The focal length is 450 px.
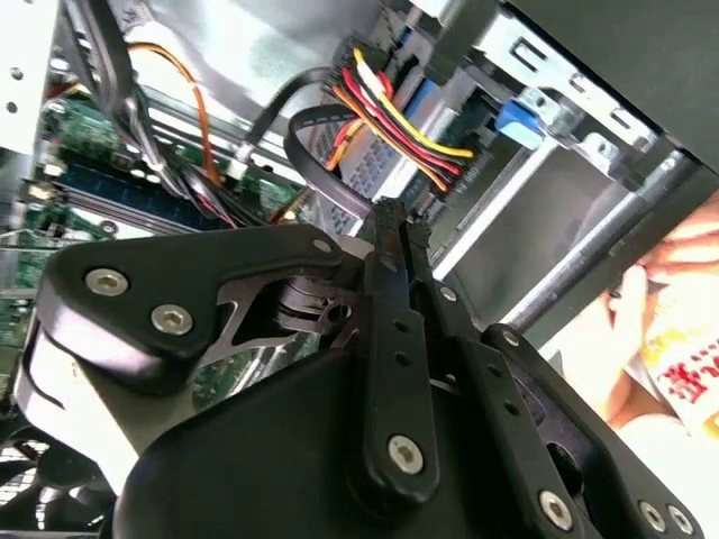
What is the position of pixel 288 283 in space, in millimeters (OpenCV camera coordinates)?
(-17, 4, 108)

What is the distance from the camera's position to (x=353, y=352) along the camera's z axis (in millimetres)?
89

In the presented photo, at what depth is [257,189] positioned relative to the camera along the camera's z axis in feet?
1.025

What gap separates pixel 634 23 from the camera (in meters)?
0.124

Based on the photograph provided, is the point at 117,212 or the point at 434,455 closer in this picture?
the point at 434,455

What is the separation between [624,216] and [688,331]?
545 millimetres

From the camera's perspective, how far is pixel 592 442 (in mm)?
91

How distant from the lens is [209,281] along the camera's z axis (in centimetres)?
8.3

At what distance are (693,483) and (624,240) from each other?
0.605m

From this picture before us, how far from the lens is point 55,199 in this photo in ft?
0.896

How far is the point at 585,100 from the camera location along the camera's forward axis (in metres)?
0.141

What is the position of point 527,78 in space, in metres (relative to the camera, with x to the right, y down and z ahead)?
(0.051, -0.057, 0.133)

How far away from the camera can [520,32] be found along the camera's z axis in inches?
4.89

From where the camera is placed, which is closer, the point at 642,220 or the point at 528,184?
the point at 642,220

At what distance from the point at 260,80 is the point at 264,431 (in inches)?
10.31

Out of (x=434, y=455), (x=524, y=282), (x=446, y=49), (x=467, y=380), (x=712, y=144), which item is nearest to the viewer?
(x=434, y=455)

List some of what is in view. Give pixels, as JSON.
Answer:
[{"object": "black wire", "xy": [320, 168]}]

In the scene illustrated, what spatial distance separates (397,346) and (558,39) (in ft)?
0.329
